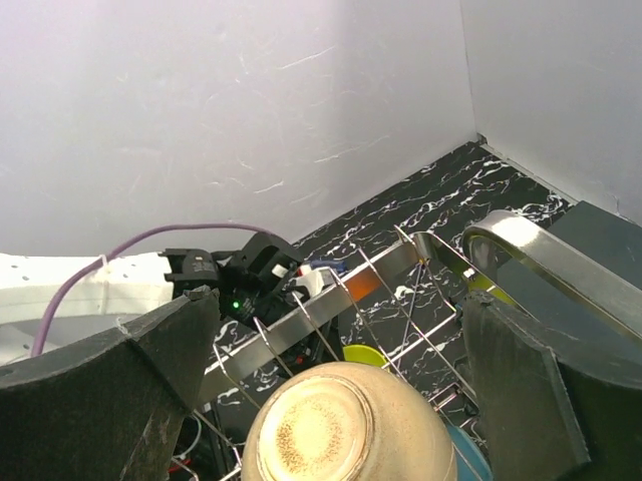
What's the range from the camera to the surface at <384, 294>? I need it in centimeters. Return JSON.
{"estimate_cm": 75.3}
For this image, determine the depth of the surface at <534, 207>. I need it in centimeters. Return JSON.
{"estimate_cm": 76.7}
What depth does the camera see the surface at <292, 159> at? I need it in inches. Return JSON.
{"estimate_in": 32.6}
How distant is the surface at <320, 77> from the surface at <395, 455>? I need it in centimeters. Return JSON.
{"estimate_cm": 68.4}
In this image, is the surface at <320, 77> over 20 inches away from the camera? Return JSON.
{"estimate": true}
